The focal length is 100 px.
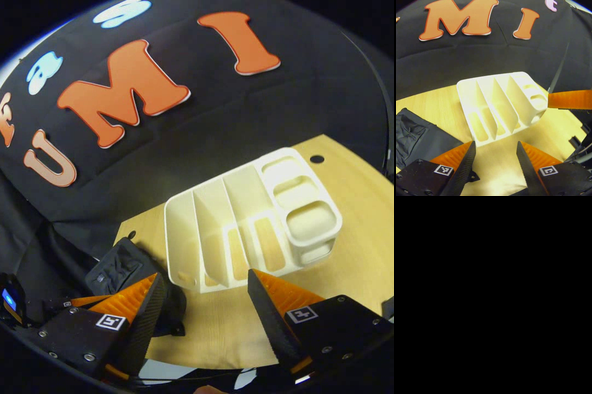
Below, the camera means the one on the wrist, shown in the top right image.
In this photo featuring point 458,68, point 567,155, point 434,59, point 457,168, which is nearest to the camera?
point 457,168

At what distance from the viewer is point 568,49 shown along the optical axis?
75.5 cm

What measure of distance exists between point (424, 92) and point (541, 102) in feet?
2.474

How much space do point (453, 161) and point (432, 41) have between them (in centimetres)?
59.3

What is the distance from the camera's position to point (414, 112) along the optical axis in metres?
0.467

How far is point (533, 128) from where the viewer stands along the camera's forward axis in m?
0.470

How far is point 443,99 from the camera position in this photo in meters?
0.580

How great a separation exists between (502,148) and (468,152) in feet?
1.091

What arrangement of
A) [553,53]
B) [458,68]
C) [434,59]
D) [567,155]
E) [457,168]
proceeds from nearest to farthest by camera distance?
1. [457,168]
2. [567,155]
3. [434,59]
4. [458,68]
5. [553,53]

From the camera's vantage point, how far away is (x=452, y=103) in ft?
1.840

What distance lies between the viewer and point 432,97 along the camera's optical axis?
58.6cm

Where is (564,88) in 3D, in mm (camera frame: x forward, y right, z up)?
(959, 806, 138)

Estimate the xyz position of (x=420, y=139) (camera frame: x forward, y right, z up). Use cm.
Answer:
(31.1, -31.2, -19.5)

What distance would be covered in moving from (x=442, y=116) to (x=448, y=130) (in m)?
0.110

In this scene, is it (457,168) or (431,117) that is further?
(431,117)

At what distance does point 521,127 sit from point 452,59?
59.4 centimetres

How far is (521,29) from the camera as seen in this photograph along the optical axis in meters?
0.529

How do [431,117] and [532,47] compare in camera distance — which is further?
[532,47]

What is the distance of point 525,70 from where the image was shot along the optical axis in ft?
3.043

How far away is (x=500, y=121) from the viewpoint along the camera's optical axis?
498mm

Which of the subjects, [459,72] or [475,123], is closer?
[475,123]

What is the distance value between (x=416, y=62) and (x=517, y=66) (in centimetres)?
77.4

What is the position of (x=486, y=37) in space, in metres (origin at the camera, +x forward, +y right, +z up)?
(0.511, -0.047, 0.414)
